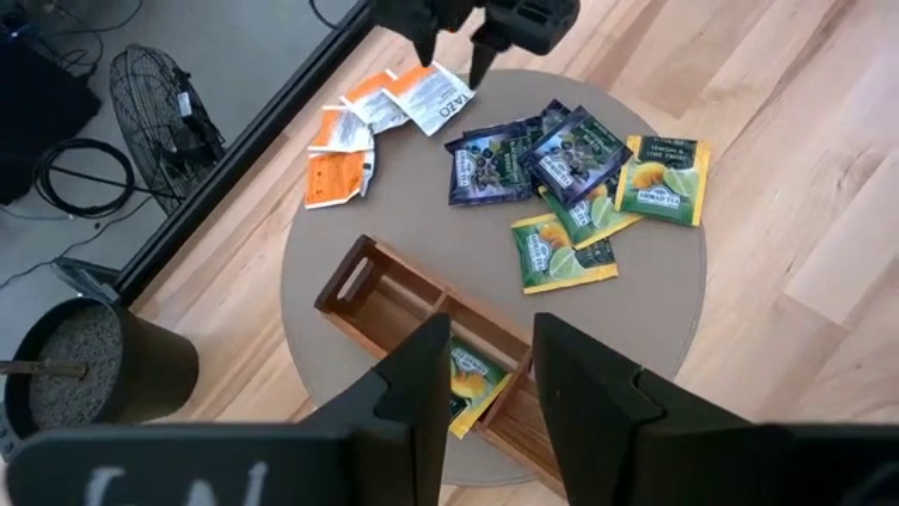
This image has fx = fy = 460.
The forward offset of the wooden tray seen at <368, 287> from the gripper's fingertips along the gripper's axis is 27.0 cm.
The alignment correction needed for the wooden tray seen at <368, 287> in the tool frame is 8.5 cm to the left and 10.6 cm down.
